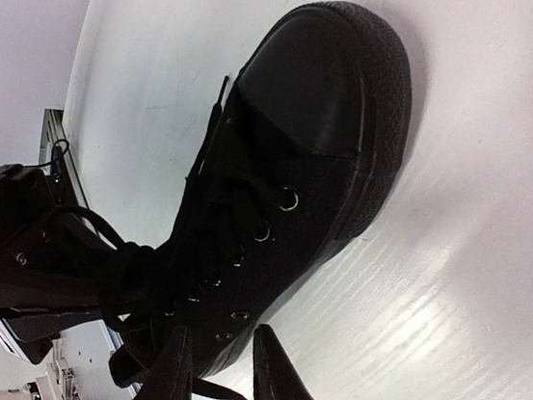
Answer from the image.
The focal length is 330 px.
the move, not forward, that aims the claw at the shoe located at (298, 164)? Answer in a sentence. Slide 0.9 in to the right and 1.6 in up.
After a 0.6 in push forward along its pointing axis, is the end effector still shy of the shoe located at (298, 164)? Yes.
